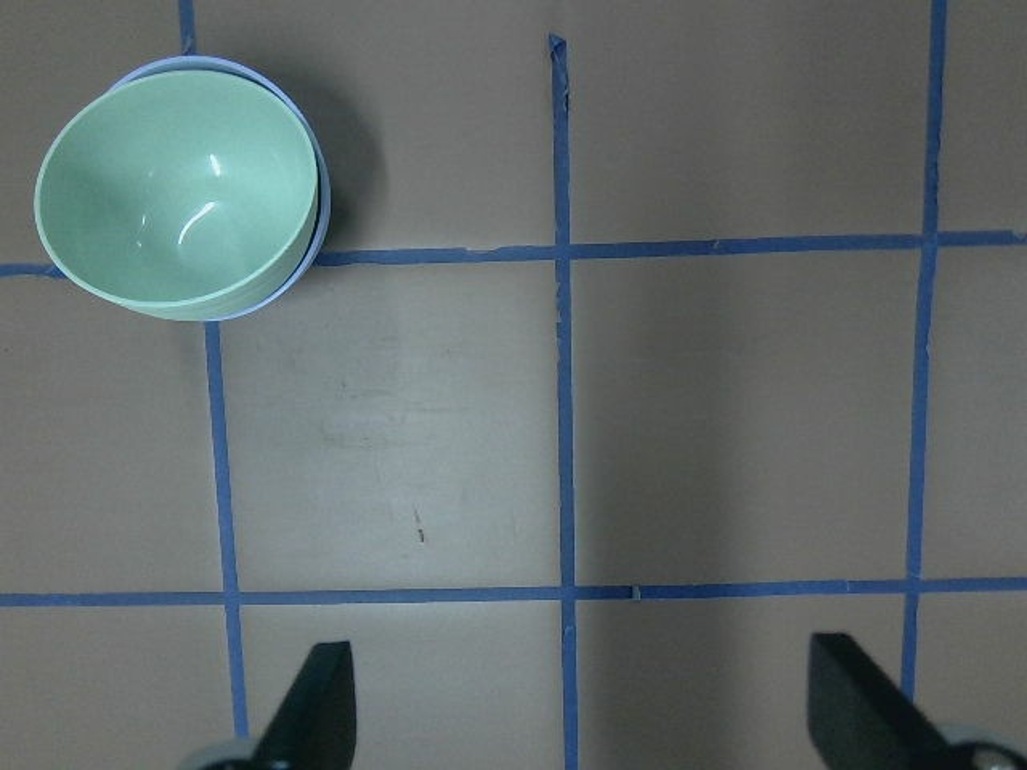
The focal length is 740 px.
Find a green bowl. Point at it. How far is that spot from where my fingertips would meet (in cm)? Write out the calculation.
Where the fingertips would meet: pixel (575, 654), depth ~ 16.0 cm
Green bowl: pixel (177, 188), depth ~ 47.8 cm
Forward = object depth - fingertip depth = 47.8 - 16.0 = 31.8 cm
Right of the fingertips ~ -23.1 cm
Down from the fingertips ~ -18.6 cm
Straight-line distance = sqrt(forward**2 + right**2 + down**2) = sqrt(31.8**2 + (-23.1)**2 + (-18.6)**2) = 43.5 cm
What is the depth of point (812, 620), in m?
0.53
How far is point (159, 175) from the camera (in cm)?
46.8
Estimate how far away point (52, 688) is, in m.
0.55
